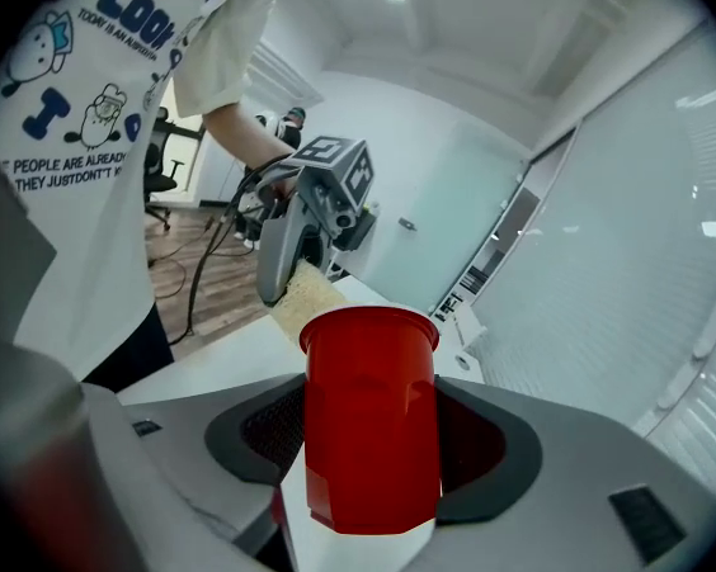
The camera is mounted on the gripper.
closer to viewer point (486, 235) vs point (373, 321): point (373, 321)
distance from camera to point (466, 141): 5.0 ft
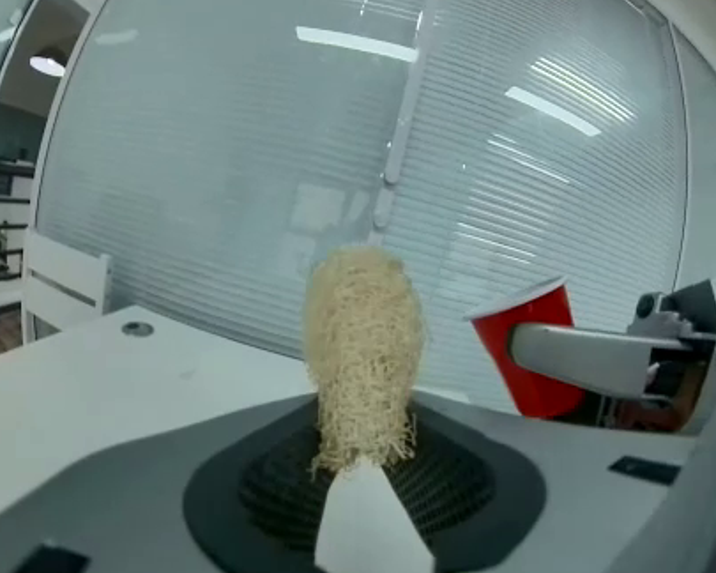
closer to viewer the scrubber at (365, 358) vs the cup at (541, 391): the scrubber
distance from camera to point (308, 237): 1.8 ft
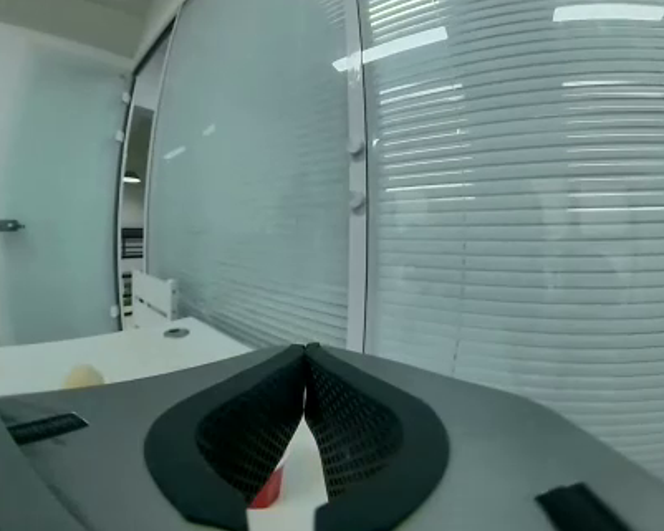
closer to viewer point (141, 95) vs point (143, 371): point (143, 371)
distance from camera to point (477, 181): 1.1 ft
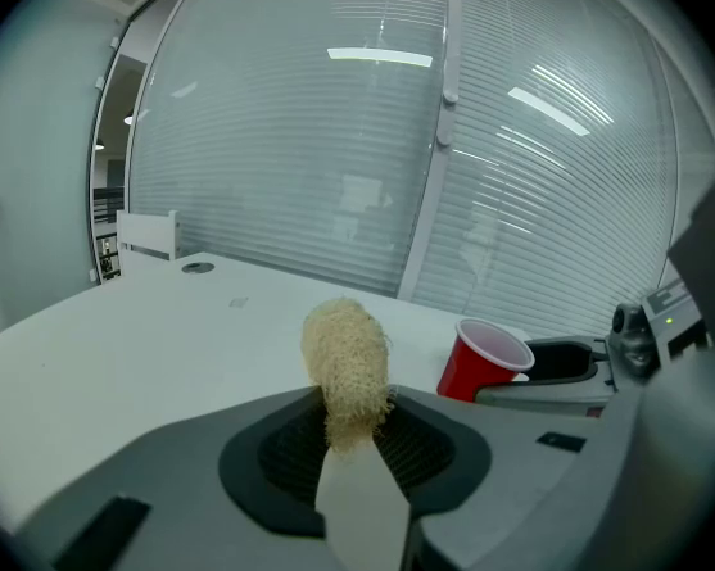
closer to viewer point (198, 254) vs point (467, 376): point (467, 376)
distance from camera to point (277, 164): 1.2 ft
